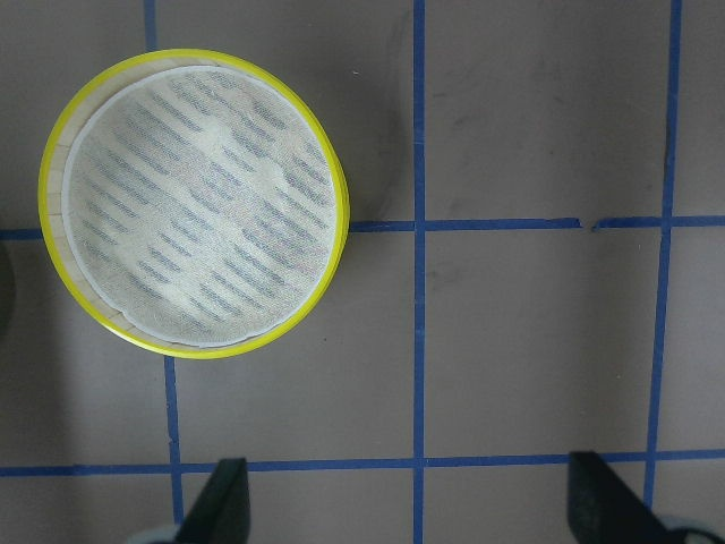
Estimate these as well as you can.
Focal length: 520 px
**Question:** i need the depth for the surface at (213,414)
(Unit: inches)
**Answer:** 20.4 inches

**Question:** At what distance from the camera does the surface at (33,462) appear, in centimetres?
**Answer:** 52.1 centimetres

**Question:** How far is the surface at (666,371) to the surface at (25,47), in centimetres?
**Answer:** 68.0 centimetres

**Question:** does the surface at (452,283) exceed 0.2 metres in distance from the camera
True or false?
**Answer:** True

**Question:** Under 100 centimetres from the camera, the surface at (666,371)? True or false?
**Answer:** True

